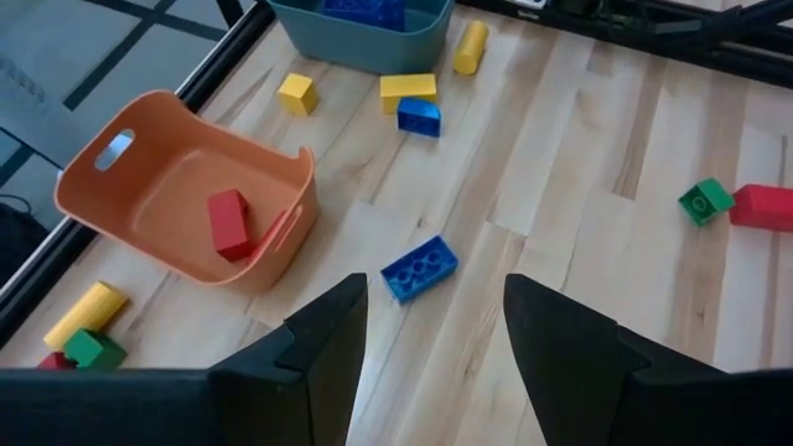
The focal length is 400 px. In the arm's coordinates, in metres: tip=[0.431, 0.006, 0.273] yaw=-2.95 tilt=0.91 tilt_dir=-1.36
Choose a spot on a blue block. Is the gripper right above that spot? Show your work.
Blue block: pixel (425, 266)
Spot straight below the gripper: (421, 417)
Error right in the picture ≈ 0.007 m
Error up in the picture ≈ 0.120 m
Picture right, in the arm's axes = (cos(yaw), sin(yaw)) = (cos(-2.95), sin(-2.95)) = (-0.982, -0.190)
Picture up, in the arm's axes = (-sin(yaw), cos(yaw)) = (0.190, -0.982)
Move = error right × picture right + error up × picture up = 0.007 × (-0.982, -0.190) + 0.120 × (0.190, -0.982) = (0.016, -0.119) m
Goal = tip + move = (0.431, 0.006) + (0.016, -0.119) = (0.447, -0.113) m
Distance to move = √(0.016² + (-0.119)²) = 0.120 m
Lined up (within 0.02 m)? 0.120 ≥ 0.02, so no
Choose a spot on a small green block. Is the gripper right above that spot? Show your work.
Small green block: pixel (706, 200)
Spot straight below the gripper: (421, 417)
Error right in the picture ≈ 0.273 m
Error up in the picture ≈ 0.178 m
Picture right, in the arm's axes = (cos(yaw), sin(yaw)) = (cos(-2.95), sin(-2.95)) = (-0.982, -0.190)
Picture up, in the arm's axes = (-sin(yaw), cos(yaw)) = (0.190, -0.982)
Move = error right × picture right + error up × picture up = 0.273 × (-0.982, -0.190) + 0.178 × (0.190, -0.982) = (-0.234, -0.227) m
Goal = tip + move = (0.431, 0.006) + (-0.234, -0.227) = (0.197, -0.221) m
Distance to move = √((-0.234)² + (-0.227)²) = 0.326 m
Lined up (within 0.02 m)? 0.326 ≥ 0.02, so no
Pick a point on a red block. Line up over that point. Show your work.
Red block: pixel (761, 211)
Spot straight below the gripper: (421, 417)
Error right in the picture ≈ 0.316 m
Error up in the picture ≈ 0.165 m
Picture right, in the arm's axes = (cos(yaw), sin(yaw)) = (cos(-2.95), sin(-2.95)) = (-0.982, -0.190)
Picture up, in the arm's axes = (-sin(yaw), cos(yaw)) = (0.190, -0.982)
Move = error right × picture right + error up × picture up = 0.316 × (-0.982, -0.190) + 0.165 × (0.190, -0.982) = (-0.279, -0.222) m
Goal = tip + move = (0.431, 0.006) + (-0.279, -0.222) = (0.152, -0.216) m
Distance to move = √((-0.279)² + (-0.222)²) = 0.357 m
Lined up to begin with (within 0.02 m)? 0.357 ≥ 0.02, so no
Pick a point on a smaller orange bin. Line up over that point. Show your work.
Smaller orange bin: pixel (139, 197)
Spot straight below the gripper: (421, 417)
Error right in the picture ≈ -0.288 m
Error up in the picture ≈ 0.204 m
Picture right, in the arm's axes = (cos(yaw), sin(yaw)) = (cos(-2.95), sin(-2.95)) = (-0.982, -0.190)
Picture up, in the arm's axes = (-sin(yaw), cos(yaw)) = (0.190, -0.982)
Move = error right × picture right + error up × picture up = -0.288 × (-0.982, -0.190) + 0.204 × (0.190, -0.982) = (0.322, -0.146) m
Goal = tip + move = (0.431, 0.006) + (0.322, -0.146) = (0.753, -0.140) m
Distance to move = √(0.322² + (-0.146)²) = 0.354 m
Lined up to begin with (within 0.02 m)? 0.354 ≥ 0.02, so no
